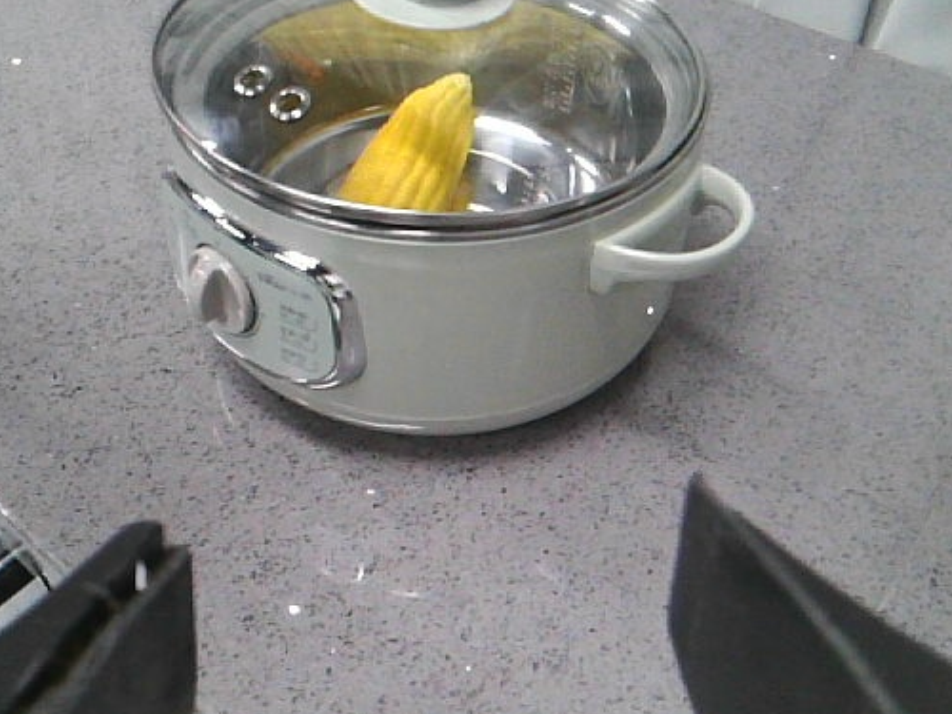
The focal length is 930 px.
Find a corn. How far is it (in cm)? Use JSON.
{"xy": [408, 170], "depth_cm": 43.1}
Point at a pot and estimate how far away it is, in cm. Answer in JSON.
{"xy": [476, 318], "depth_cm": 36.1}
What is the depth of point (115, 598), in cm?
9.3
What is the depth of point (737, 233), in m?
0.355
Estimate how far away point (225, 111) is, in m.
0.426
